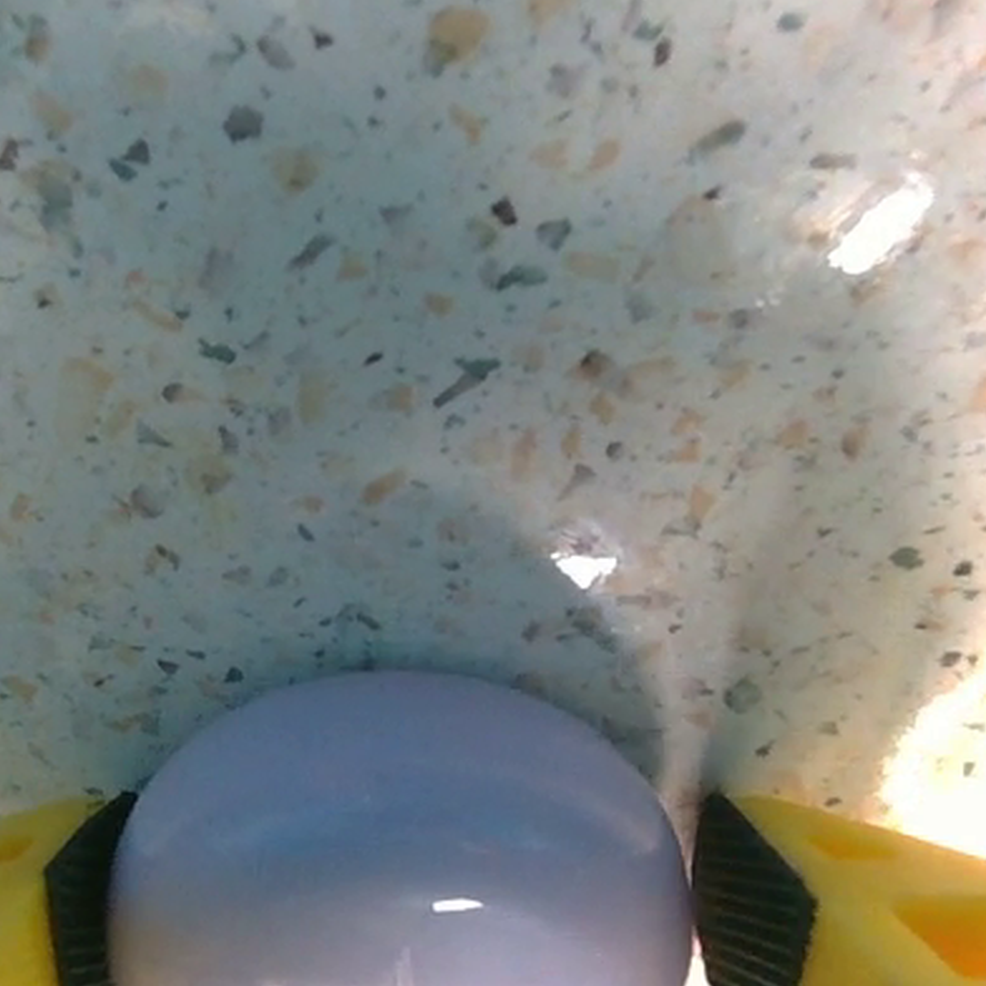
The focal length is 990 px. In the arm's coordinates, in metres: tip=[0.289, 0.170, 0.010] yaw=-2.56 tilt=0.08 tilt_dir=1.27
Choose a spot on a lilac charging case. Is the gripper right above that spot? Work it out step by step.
Lilac charging case: at (401, 864)
Where the gripper would land: (418, 848)
Gap right in the image ≈ 0.000 m
Gap up in the image ≈ 0.016 m
Image right, in the arm's axes = (cos(yaw), sin(yaw)) = (cos(-2.56), sin(-2.56)) = (-0.836, -0.549)
Image up, in the arm's axes = (-sin(yaw), cos(yaw)) = (0.549, -0.836)
Move = gap right × image right + gap up × image up = 0.000 × (-0.836, -0.549) + 0.016 × (0.549, -0.836) = (0.009, -0.013) m
Target = tip + move = (0.289, 0.170) + (0.009, -0.013) = (0.298, 0.157) m
Distance to move = √(0.009² + (-0.013)²) = 0.016 m
Lined up (within 0.02 m)? 0.016 < 0.02, so yes
